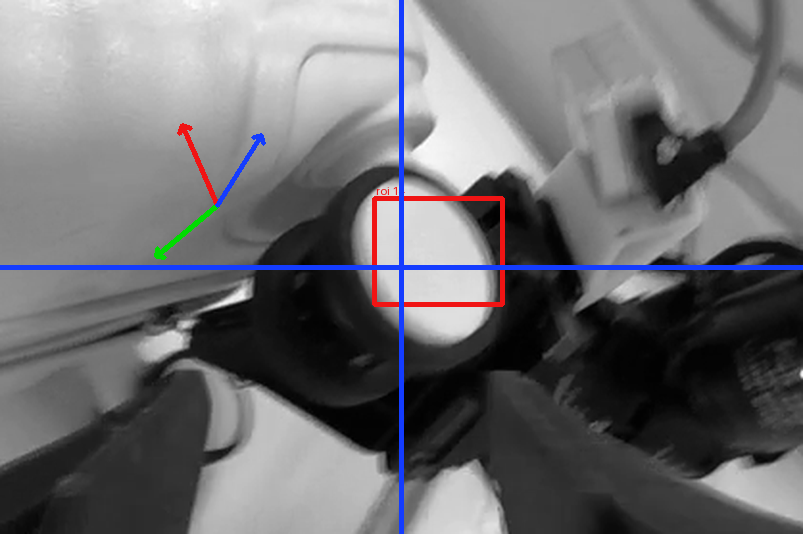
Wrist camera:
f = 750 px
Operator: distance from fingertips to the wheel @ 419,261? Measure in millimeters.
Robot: 53
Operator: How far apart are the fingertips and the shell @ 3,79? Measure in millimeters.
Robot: 84
